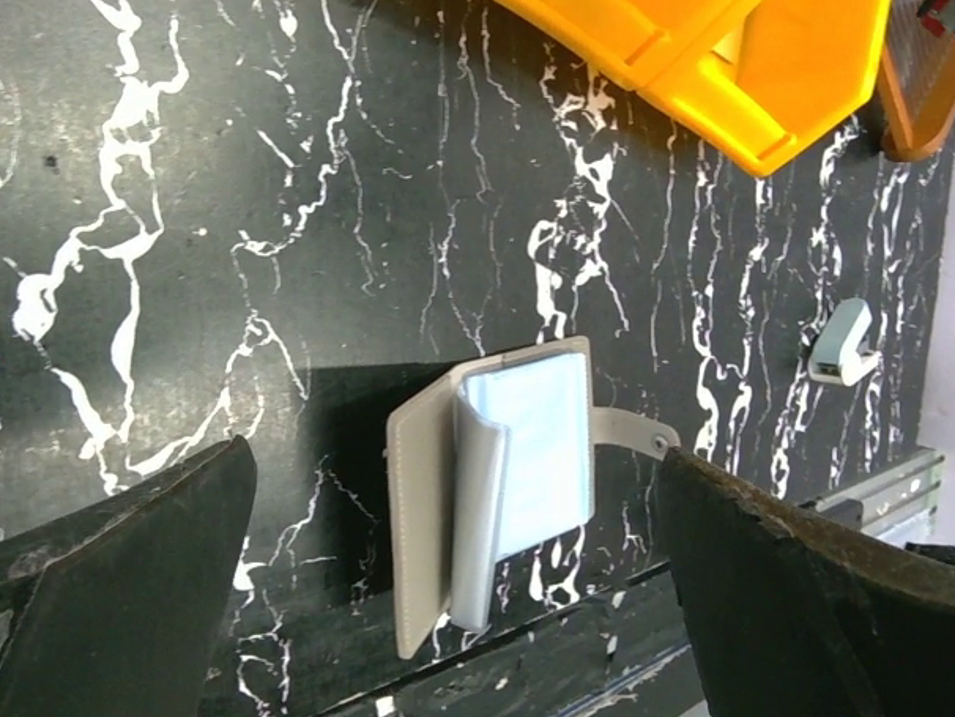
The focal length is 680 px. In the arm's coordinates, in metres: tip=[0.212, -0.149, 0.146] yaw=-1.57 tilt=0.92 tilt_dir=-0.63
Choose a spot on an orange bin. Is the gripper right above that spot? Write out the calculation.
Orange bin: at (749, 57)
Going straight down, the gripper lands at: (233, 367)
Gap right in the image ≈ 0.308 m
Gap up in the image ≈ 0.155 m
Image right, in the arm's axes = (cos(yaw), sin(yaw)) = (cos(-1.57), sin(-1.57)) = (0.001, -1.000)
Image up, in the arm's axes = (-sin(yaw), cos(yaw)) = (1.000, 0.001)
Move = gap right × image right + gap up × image up = 0.308 × (0.001, -1.000) + 0.155 × (1.000, 0.001) = (0.155, -0.308) m
Target = tip + move = (0.212, -0.149) + (0.155, -0.308) = (0.367, -0.457) m
Length of the move = √(0.155² + (-0.308)²) = 0.345 m
Lined up (within 0.02 m)? 0.345 ≥ 0.02, so no
